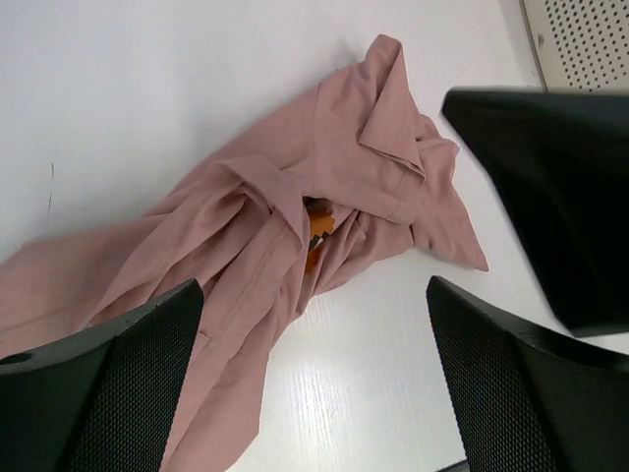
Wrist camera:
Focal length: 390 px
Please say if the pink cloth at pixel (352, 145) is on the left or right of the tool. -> right
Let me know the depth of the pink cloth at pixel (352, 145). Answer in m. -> 0.381 metres
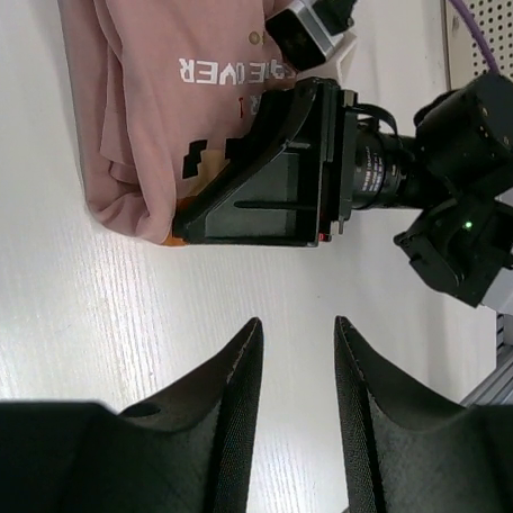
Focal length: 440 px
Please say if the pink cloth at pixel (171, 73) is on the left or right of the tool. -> left
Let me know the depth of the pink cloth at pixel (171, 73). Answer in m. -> 0.243 metres
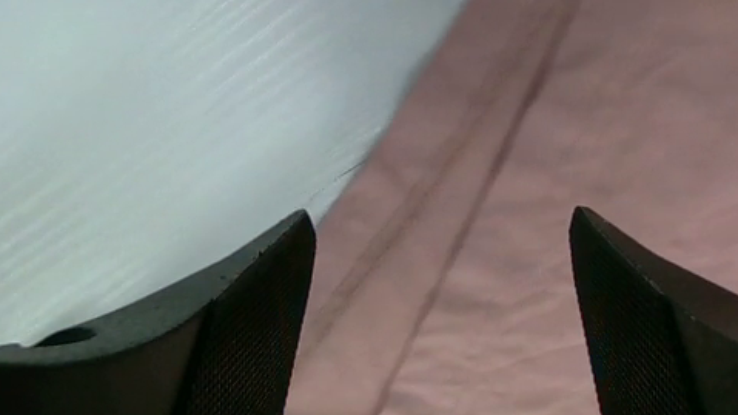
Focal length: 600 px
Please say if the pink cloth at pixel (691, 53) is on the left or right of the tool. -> right
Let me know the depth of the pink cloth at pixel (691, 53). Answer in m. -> 0.190 metres
